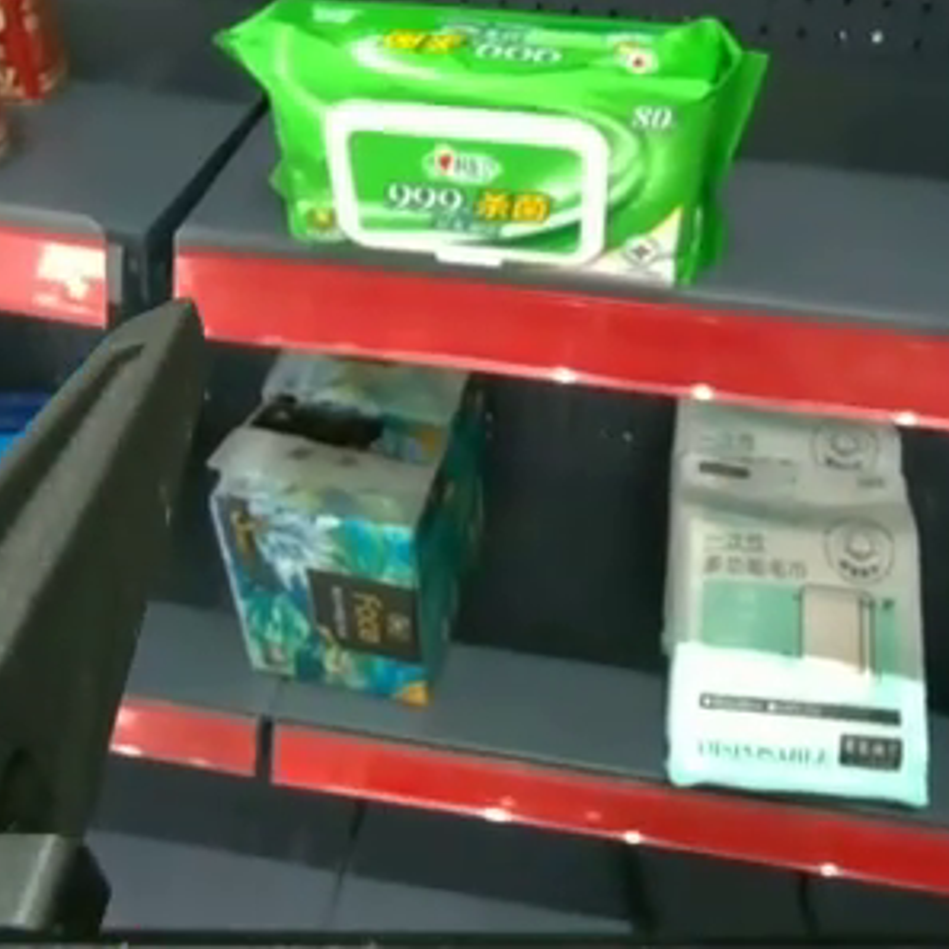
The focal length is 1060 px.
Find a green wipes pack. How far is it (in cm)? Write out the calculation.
Location: (506, 135)
Endpoints: (277, 128), (733, 154)
Size in pixels = sqrt((733 - 277)^2 + (154 - 128)^2) = 457 px
Real size: about 18.8 cm
Distance = focal length * real size / size in pixels = 1060 * 18.8 / 457 = 43.6 cm
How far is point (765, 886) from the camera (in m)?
0.97
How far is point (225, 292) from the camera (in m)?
0.47
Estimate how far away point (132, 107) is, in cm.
55.8
